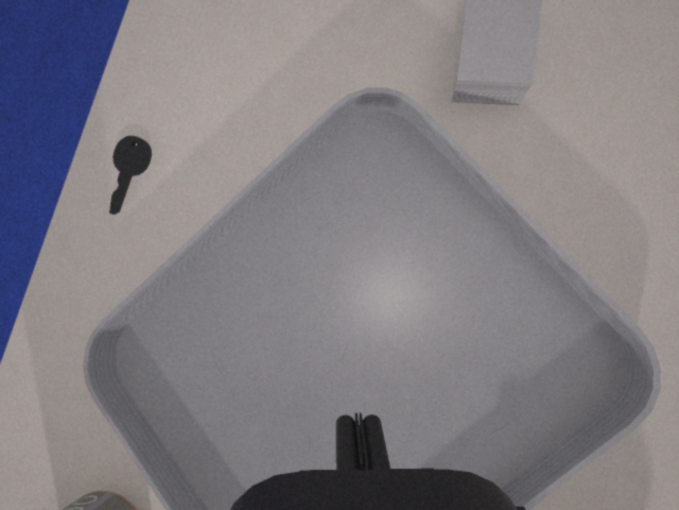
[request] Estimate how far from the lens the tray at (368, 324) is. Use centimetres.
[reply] 22.1 centimeters
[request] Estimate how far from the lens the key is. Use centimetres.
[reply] 25.5 centimeters
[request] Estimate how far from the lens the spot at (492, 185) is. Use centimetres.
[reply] 19.3 centimeters
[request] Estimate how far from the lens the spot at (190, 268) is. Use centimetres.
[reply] 24.3 centimeters
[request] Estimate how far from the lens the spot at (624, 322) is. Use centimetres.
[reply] 17.9 centimeters
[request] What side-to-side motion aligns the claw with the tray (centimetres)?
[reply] 1.1 centimeters right
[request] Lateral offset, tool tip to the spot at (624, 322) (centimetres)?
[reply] 13.0 centimeters right
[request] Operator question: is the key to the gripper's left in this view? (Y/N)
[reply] Y
